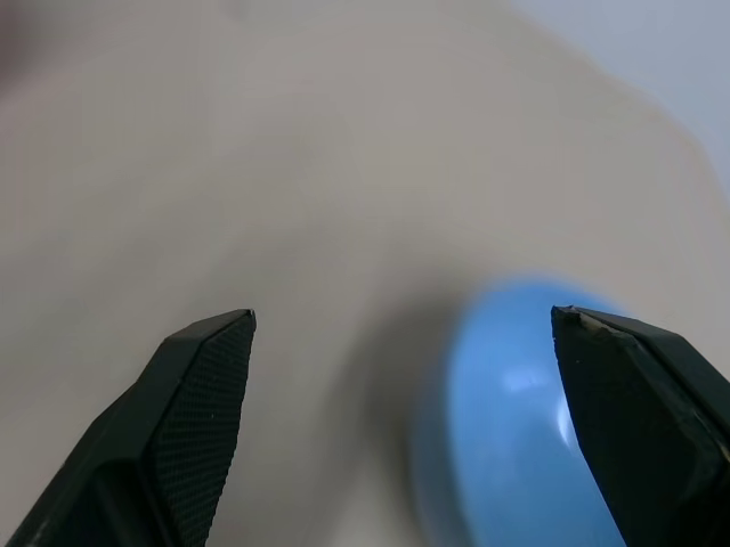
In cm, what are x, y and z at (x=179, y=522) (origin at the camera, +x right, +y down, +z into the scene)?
(-2.6, 3.6, 6.4)

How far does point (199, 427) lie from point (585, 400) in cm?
7.0

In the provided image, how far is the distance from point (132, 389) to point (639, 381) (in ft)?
0.252

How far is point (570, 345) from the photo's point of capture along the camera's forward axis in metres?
0.092

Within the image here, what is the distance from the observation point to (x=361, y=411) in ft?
0.573

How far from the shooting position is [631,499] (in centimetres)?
7.0

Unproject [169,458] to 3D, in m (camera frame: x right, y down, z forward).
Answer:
(-0.026, 0.026, 0.062)

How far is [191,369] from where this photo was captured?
6.9 centimetres

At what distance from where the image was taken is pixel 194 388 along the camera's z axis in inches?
2.74

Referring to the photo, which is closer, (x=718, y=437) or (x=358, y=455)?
(x=718, y=437)

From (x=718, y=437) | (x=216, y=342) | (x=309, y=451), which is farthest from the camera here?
(x=309, y=451)

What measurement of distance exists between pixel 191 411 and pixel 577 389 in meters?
0.072

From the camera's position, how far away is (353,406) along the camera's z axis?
0.174m

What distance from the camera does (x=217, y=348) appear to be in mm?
79

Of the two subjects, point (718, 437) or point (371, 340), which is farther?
point (371, 340)

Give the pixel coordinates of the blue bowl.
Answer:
(513, 423)

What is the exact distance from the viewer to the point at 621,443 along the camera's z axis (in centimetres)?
7.3
